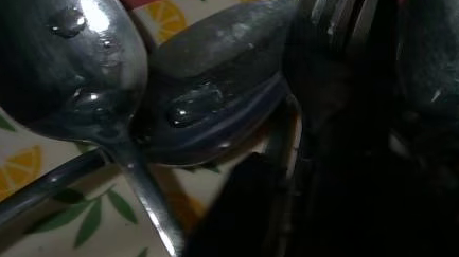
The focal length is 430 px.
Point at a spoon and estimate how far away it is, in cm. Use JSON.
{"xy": [54, 47], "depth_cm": 11.9}
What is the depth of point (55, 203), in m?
0.117
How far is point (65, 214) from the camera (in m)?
0.116
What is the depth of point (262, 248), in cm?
8.0
